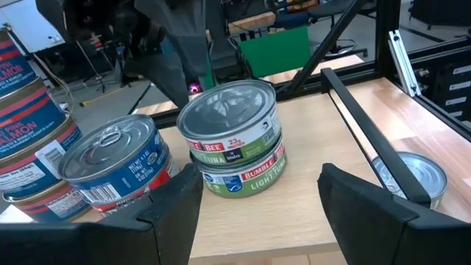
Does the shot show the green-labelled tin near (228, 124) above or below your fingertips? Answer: above
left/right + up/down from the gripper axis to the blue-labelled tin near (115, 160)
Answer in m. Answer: left: 0.104 m / down: 0.025 m
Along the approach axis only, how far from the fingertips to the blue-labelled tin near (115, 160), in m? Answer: 0.067 m
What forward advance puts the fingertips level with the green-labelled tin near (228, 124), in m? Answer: 0.072 m
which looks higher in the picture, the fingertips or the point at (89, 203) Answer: the fingertips
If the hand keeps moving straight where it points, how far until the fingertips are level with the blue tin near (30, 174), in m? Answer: 0.078 m
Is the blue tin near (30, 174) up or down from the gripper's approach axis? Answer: down
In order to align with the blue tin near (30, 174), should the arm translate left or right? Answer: left
